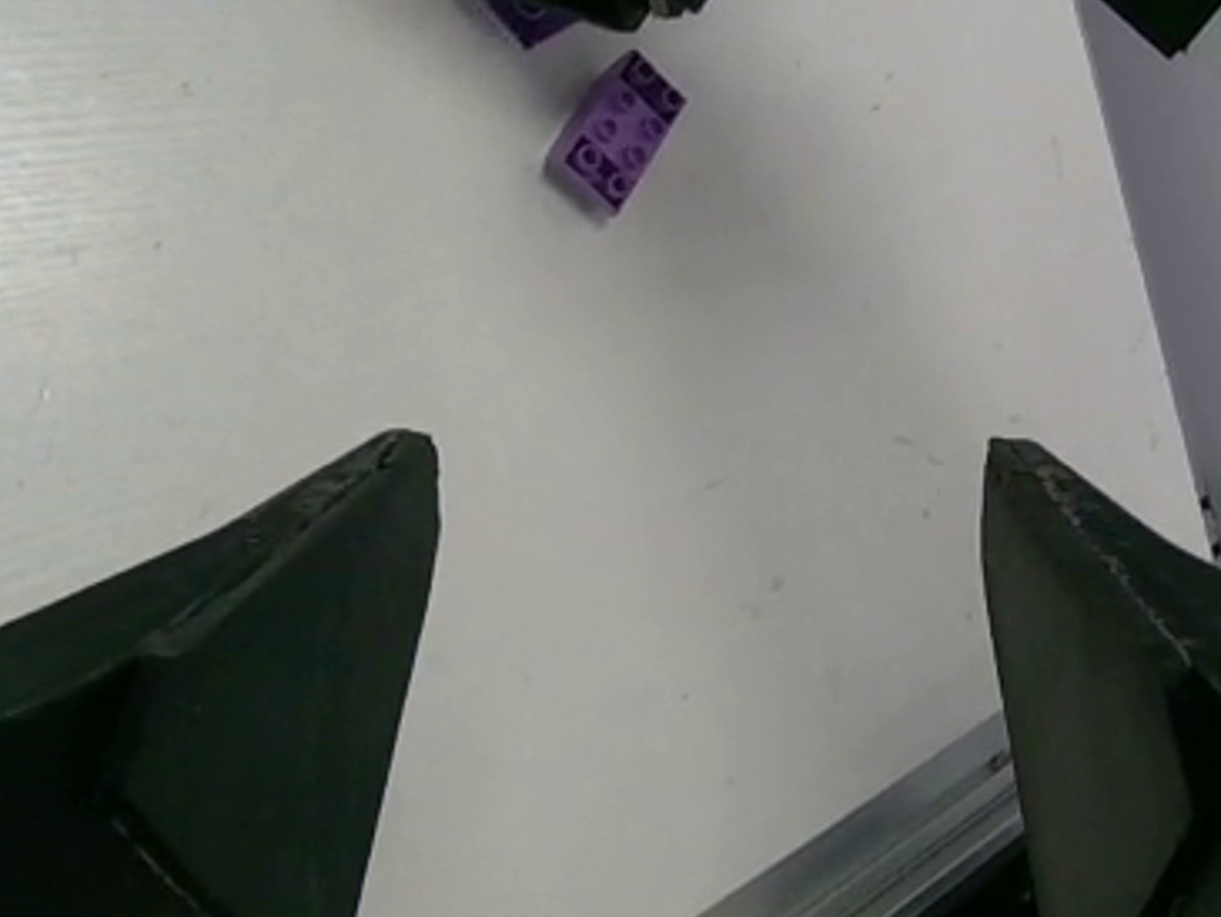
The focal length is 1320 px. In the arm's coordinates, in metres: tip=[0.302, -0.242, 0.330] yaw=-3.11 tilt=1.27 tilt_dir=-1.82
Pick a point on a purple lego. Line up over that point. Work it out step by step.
Purple lego: pixel (610, 145)
Going straight down, the gripper lands at: (10, 592)
Offset right in the image ≈ 0.180 m
Offset up in the image ≈ 0.178 m
Image right, in the arm's axes = (cos(yaw), sin(yaw)) = (cos(-3.11), sin(-3.11)) = (-1.000, -0.032)
Image up, in the arm's axes = (-sin(yaw), cos(yaw)) = (0.032, -1.000)
Move = offset right × image right + offset up × image up = 0.180 × (-1.000, -0.032) + 0.178 × (0.032, -1.000) = (-0.174, -0.184) m
Goal = tip + move = (0.302, -0.242) + (-0.174, -0.184) = (0.128, -0.426) m
Length of the move = √((-0.174)² + (-0.184)²) = 0.253 m
Lined up before the move (within 0.02 m)? 0.253 ≥ 0.02, so no
